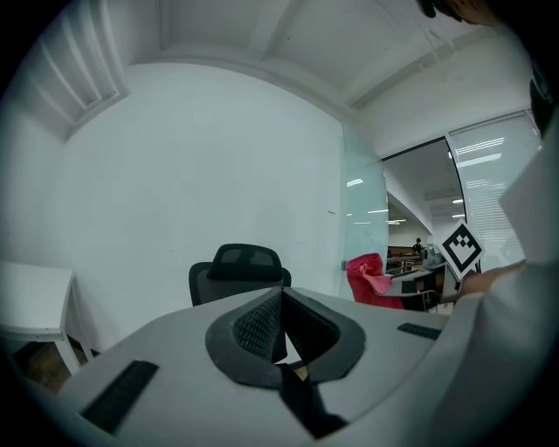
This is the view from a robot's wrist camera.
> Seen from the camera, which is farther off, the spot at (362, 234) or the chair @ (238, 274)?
The spot at (362, 234).
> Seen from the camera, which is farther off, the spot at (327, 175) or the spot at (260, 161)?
The spot at (327, 175).
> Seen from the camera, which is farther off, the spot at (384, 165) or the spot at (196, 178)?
The spot at (384, 165).
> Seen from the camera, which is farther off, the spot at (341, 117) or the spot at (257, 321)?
The spot at (341, 117).
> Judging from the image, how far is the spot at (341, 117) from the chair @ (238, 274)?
85 inches.
